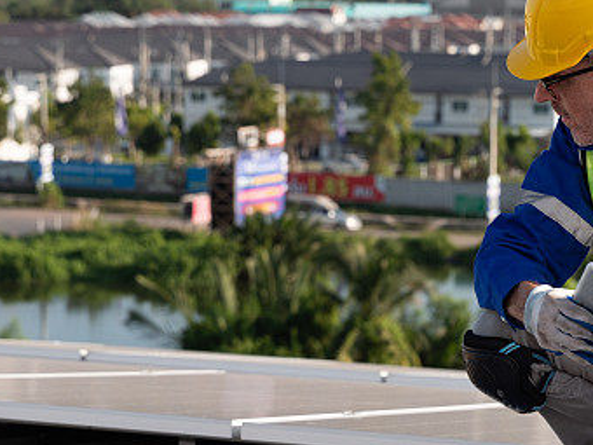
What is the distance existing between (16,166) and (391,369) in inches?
2767

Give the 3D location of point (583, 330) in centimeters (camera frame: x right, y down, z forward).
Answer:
(65, 24, 415)

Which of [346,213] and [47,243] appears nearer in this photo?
[47,243]

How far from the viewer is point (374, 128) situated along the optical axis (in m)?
76.9

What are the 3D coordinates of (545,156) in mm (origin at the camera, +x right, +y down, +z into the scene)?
(659, -176, 4886)

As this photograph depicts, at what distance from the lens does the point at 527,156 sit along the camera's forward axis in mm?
73328

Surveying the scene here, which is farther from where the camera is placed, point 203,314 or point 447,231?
point 447,231

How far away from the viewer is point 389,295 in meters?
30.1

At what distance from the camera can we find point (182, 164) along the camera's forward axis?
7609 cm

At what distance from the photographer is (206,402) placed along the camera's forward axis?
22.7 ft

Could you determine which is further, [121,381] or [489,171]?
[489,171]

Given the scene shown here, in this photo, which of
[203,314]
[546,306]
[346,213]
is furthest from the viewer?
[346,213]

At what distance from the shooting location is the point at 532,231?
4857 millimetres

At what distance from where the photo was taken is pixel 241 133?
67.7 meters

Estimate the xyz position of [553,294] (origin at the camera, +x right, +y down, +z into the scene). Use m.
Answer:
(0.60, 0.17, 4.32)

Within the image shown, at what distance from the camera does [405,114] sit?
7820 centimetres

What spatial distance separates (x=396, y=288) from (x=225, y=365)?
21310 millimetres

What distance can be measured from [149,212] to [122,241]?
36.7 ft

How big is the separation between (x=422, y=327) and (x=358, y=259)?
3.03 meters

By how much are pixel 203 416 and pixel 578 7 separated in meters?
2.35

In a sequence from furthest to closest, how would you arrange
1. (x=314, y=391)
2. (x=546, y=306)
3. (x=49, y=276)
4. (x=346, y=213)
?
(x=346, y=213) > (x=49, y=276) > (x=314, y=391) > (x=546, y=306)

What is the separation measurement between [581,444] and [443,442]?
115 centimetres

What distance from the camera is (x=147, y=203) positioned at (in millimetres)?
73358
